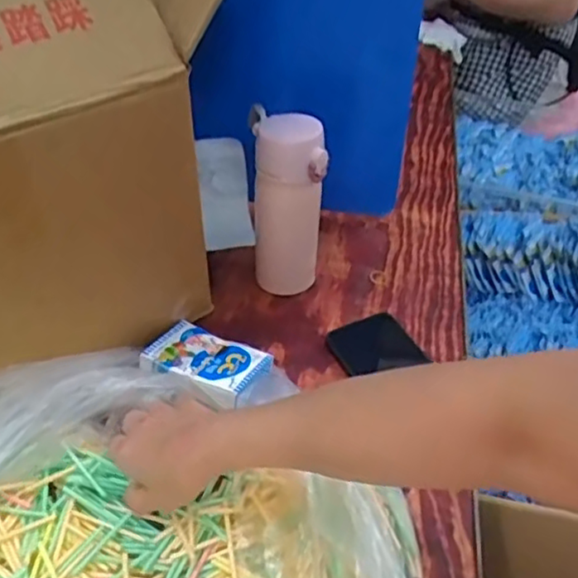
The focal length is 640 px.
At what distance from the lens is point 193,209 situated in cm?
58.6

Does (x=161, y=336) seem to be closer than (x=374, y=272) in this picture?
Yes

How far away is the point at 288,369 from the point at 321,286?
13.2 cm

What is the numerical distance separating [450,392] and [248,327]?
0.351 m

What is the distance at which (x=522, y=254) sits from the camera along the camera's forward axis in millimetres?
971

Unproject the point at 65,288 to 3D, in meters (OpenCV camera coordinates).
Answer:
(-0.187, 0.000, 0.536)

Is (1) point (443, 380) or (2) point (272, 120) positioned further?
(2) point (272, 120)

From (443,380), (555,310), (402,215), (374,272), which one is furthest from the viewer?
(555,310)

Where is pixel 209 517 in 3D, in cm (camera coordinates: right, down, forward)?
(-6.1, 17.4, 49.1)

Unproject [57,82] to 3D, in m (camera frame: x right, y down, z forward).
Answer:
(-0.167, -0.149, 0.459)

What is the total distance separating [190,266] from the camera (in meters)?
0.616

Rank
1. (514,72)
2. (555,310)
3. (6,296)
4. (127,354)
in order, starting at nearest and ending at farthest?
(6,296), (127,354), (555,310), (514,72)

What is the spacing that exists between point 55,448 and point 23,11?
0.339 m

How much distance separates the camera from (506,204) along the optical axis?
1081 millimetres

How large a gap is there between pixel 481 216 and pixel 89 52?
2.419 ft

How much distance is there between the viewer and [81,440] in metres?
0.538

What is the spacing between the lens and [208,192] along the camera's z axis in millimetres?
828

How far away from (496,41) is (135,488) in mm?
1333

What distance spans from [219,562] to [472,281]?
2.252 feet

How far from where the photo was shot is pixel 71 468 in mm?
520

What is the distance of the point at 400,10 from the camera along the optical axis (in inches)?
30.16

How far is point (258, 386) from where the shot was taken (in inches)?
22.84

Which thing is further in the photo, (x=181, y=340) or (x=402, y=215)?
(x=402, y=215)
